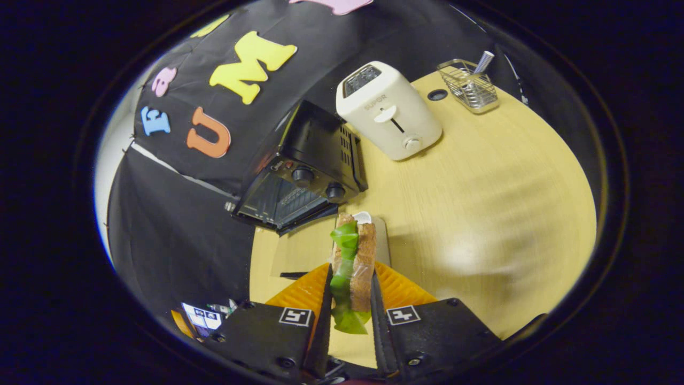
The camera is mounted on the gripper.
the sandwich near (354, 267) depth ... 12 cm
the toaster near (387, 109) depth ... 21 cm
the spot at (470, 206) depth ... 19 cm
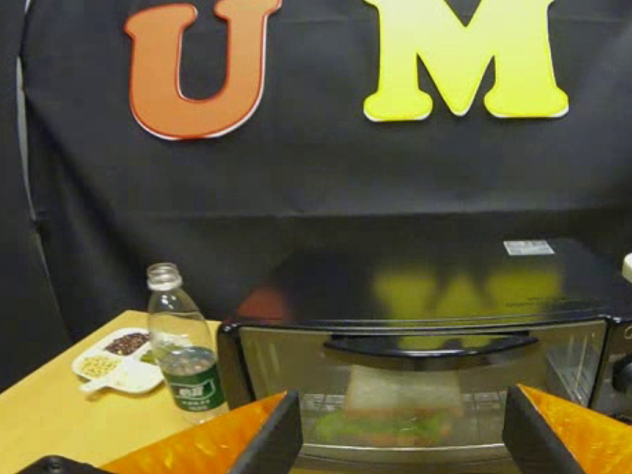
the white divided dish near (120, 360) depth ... 52 cm
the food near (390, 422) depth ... 30 cm
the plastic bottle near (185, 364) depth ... 36 cm
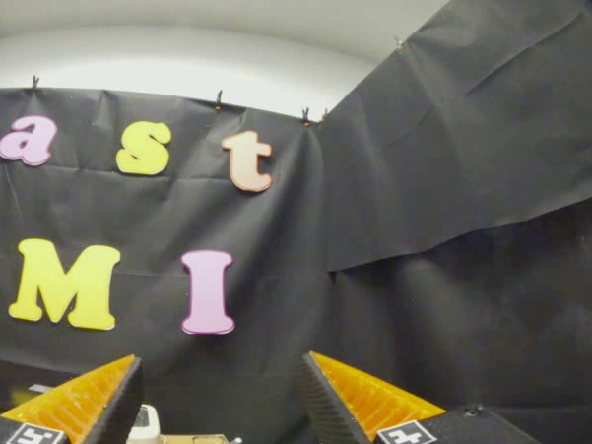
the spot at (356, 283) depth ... 104 cm
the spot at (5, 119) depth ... 79 cm
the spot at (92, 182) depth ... 92 cm
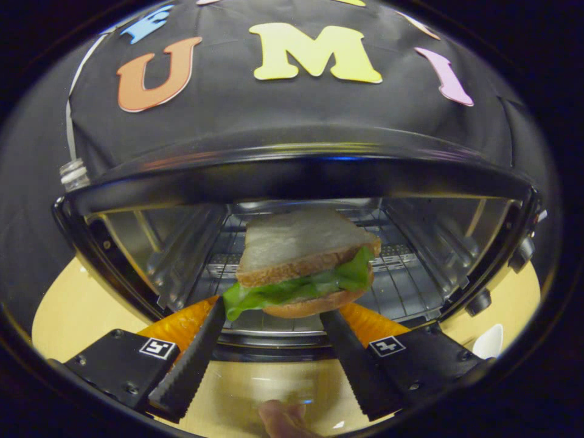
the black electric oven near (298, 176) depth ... 6 cm
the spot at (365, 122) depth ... 44 cm
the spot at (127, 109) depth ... 34 cm
